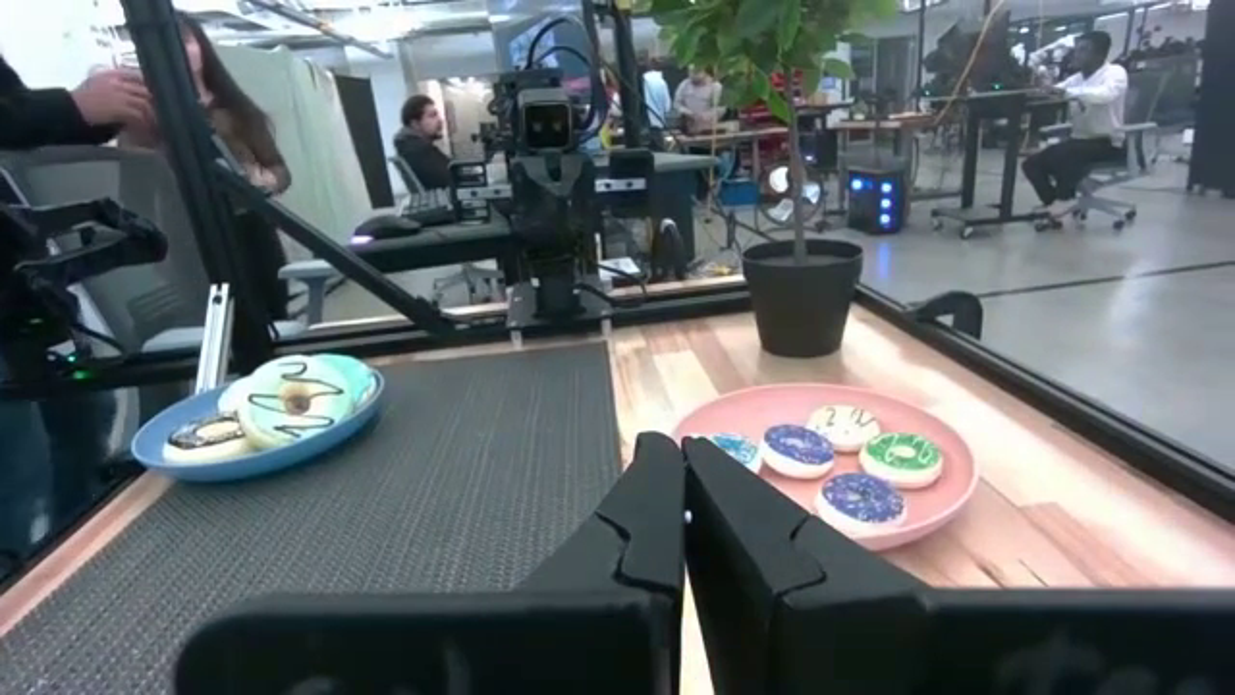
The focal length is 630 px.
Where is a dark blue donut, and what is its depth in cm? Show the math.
Location: (792, 441)
Edge pixels: (768, 430), (832, 458)
Size in pixels = sqrt((832 - 768)^2 + (458 - 430)^2) = 70 px
Physical size ≈ 4.6 cm
Depth = focal length * physical size / size in pixels = 630 * 4.6 / 70 = 41.4 cm
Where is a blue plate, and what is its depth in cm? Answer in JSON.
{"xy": [199, 406], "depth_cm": 56.3}
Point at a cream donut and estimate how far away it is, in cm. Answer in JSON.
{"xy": [298, 398], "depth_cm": 50.3}
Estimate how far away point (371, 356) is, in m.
0.742
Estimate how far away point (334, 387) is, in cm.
51.8
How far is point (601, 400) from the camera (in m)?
0.573
